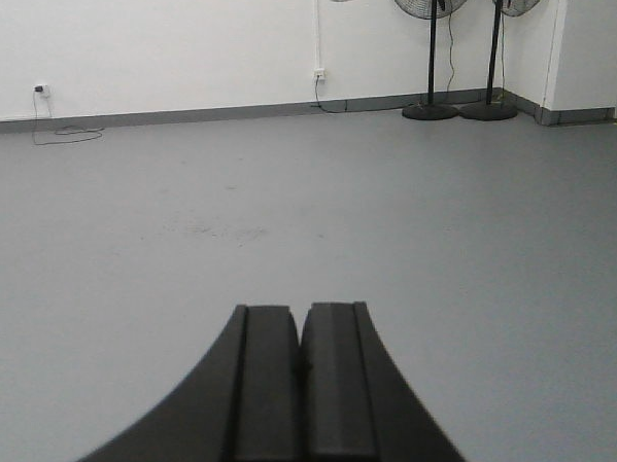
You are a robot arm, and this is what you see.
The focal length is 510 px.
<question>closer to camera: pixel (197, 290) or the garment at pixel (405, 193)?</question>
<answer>No garment visible.</answer>
<question>Give a pixel on a white wall, and its distance along the optical axis in m.</question>
<answer>(168, 38), 3.53m</answer>
